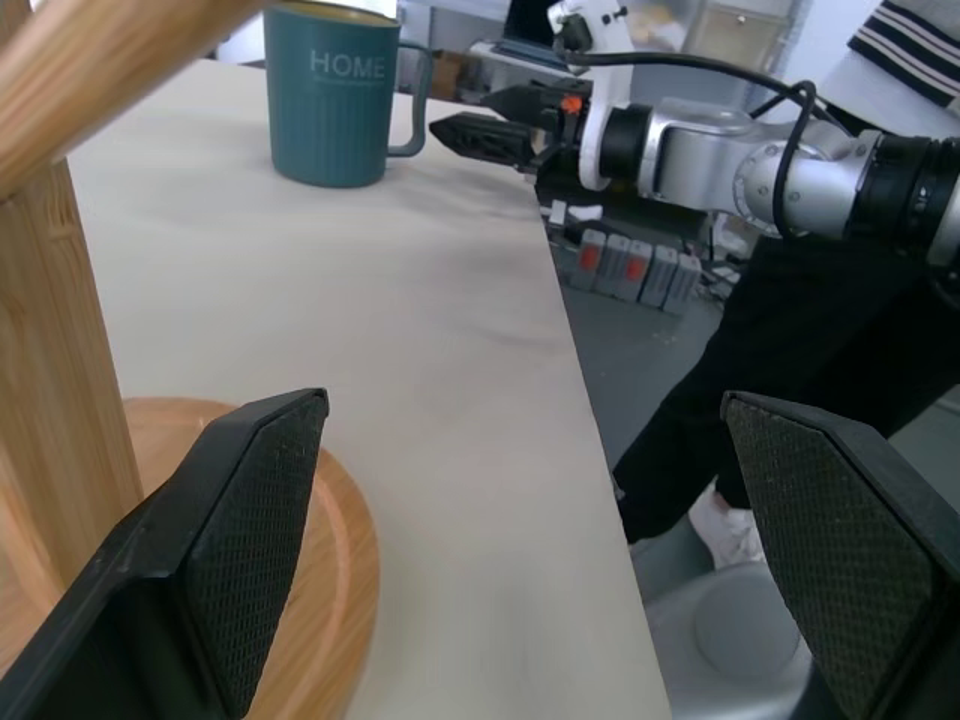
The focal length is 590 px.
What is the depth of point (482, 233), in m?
0.362
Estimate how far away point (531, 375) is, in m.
0.265
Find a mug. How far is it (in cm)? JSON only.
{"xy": [332, 53], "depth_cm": 35.7}
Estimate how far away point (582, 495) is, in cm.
20.8
